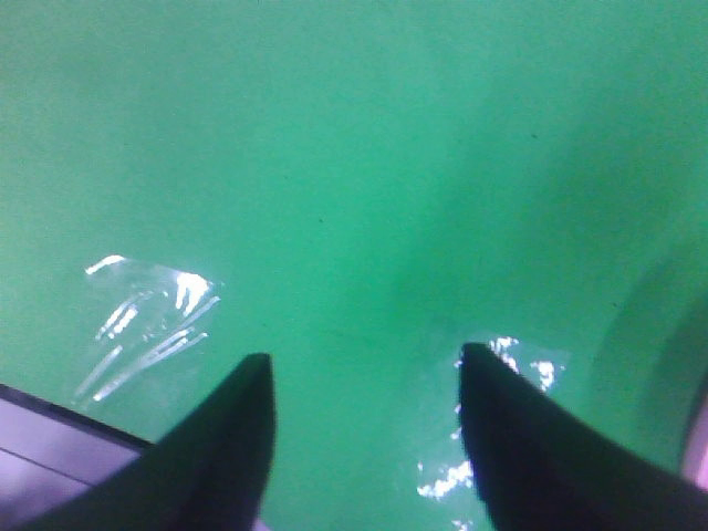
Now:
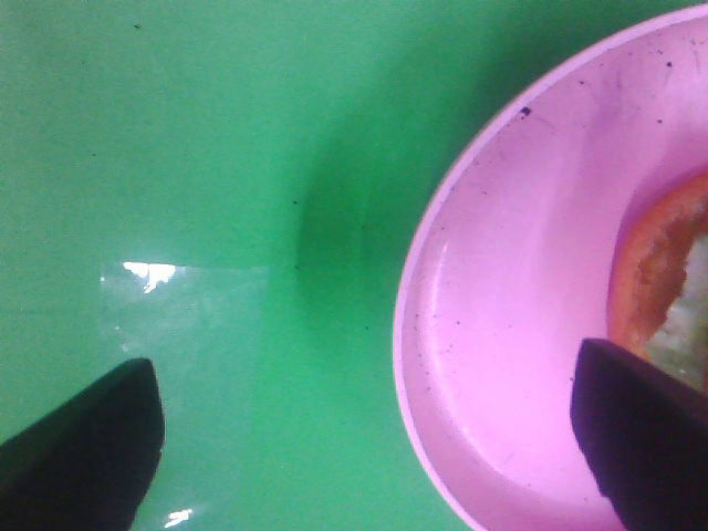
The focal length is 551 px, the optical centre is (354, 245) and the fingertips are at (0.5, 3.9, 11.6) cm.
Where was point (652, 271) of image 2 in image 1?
out of view
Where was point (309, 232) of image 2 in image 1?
[616, 333]
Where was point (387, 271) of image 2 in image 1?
[673, 385]
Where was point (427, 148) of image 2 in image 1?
out of view
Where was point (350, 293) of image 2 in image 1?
[634, 395]
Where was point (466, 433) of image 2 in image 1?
out of view
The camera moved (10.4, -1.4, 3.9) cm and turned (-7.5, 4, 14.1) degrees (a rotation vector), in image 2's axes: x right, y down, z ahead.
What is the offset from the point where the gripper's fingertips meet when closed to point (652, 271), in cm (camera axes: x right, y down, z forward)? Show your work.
Same point in image 1: out of view, so can't triangulate
Depth ≈ 18.7 cm
Right of the camera = (x − centre x) × depth ÷ focal length = (652 − 354) × 18.7 ÷ 551 = 10.1 cm
Down from the camera = (y − centre y) × depth ÷ focal length = (271 − 245) × 18.7 ÷ 551 = 0.9 cm
From the fingertips = (right, down, depth) − fingertips = (10.1, 0.9, 18.7) − (0.5, 3.9, 11.6) = (9.6, -3.0, 7.1) cm
Between the fingers? no
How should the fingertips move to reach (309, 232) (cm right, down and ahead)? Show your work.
Same point in image 1: (616, 333)
Lens distortion: small
Corrected for the turn = (616, 333) rotated by (7.5, -4, -14.1) degrees = (574, 200)
Parallax in x = 574 − 309 = 265 px
Pixels from centre = 574 − 354 = 220 px
Depth = (focal length × move right − pixels from centre × move ahead) ÷ parallax = (551 × 10.4 − 220 × 3.9) ÷ 265 = (5730.4 − 858) ÷ 265 = 4872.4 ÷ 265 = 18.4 cm
Right of the camera = (x − centre x) × depth ÷ focal length = (309 − 354) × 18.4 ÷ 551 = -1.5 cm
Down from the camera = (y − centre y) × depth ÷ focal length = (232 − 245) × 18.4 ÷ 551 = -0.4 cm
From the fingertips = (right, down, depth) − fingertips = (-1.5, -0.4, 18.4) − (0.5, 3.9, 11.6) = (-2.0, -4.3, 6.8) cm
Between the fingers? no
